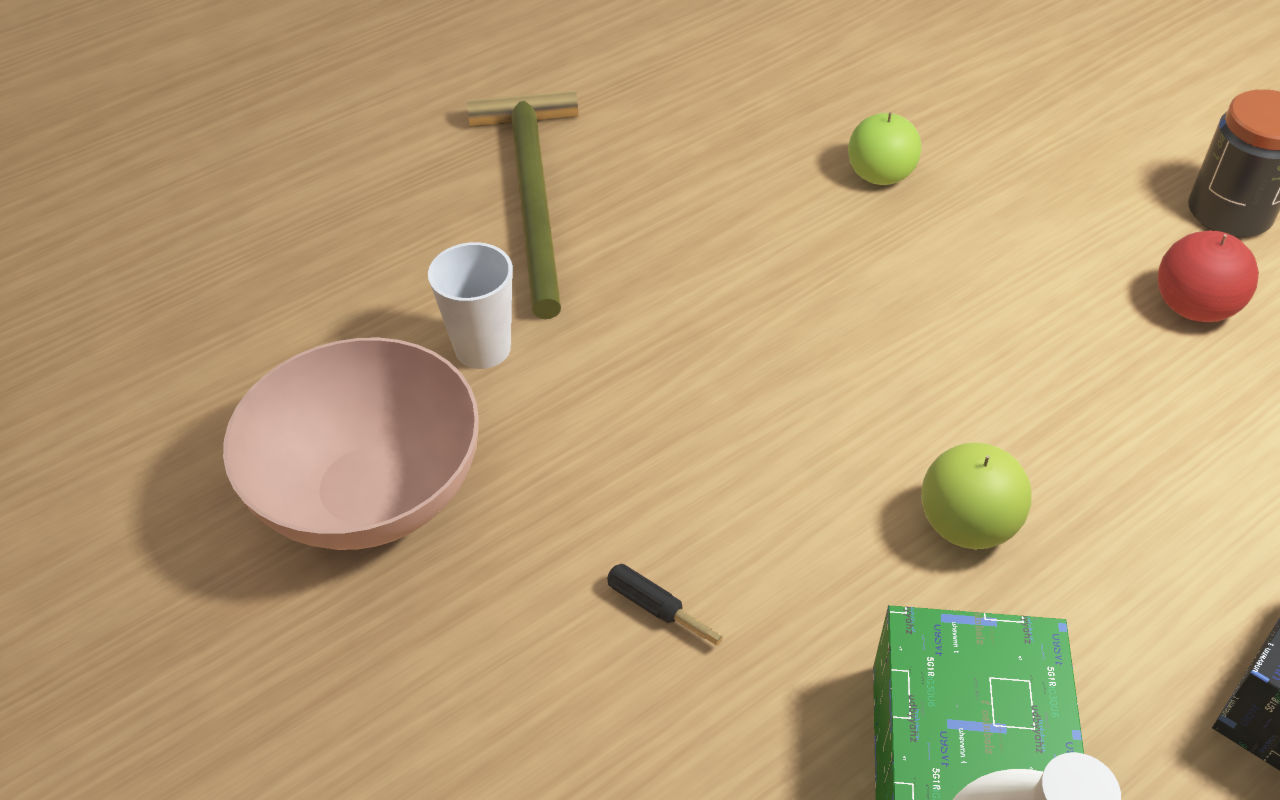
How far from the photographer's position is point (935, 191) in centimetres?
120.7

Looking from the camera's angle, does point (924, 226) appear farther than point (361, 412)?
Yes

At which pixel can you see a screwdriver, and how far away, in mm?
(656, 600), 895 mm

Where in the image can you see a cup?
(480,316)

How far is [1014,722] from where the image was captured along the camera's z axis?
762 millimetres

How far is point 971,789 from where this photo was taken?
1.873 ft

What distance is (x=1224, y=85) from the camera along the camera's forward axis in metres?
1.308

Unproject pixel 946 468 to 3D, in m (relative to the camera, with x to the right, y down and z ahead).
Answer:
(0.220, 0.049, 0.910)

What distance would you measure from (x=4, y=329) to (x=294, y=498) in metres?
0.351

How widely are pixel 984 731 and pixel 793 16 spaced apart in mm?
899

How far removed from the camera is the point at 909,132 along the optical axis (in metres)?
1.175

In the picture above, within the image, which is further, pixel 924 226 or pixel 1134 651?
pixel 924 226

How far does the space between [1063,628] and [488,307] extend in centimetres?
49.0

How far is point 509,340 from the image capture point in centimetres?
106.8

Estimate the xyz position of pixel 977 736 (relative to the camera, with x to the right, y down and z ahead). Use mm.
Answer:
(201, 201, 757)

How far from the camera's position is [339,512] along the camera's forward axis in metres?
0.969

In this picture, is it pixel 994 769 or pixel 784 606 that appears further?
pixel 784 606

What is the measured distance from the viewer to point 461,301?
3.264 feet

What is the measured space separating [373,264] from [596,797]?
21.67 inches
